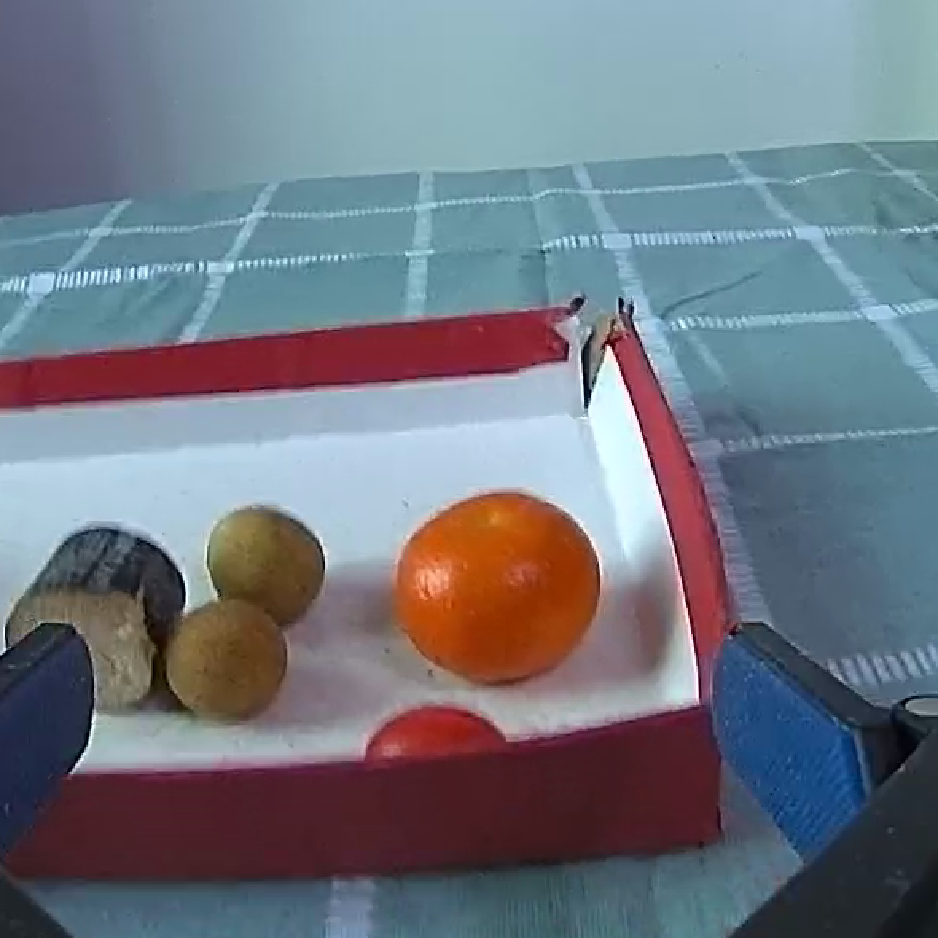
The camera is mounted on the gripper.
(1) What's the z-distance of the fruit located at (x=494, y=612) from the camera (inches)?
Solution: About 9.7 in
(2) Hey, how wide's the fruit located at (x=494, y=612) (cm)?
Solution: About 4.4 cm
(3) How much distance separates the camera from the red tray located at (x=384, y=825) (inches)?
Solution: About 7.7 in
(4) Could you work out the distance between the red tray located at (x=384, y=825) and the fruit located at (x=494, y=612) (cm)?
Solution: About 6.2 cm
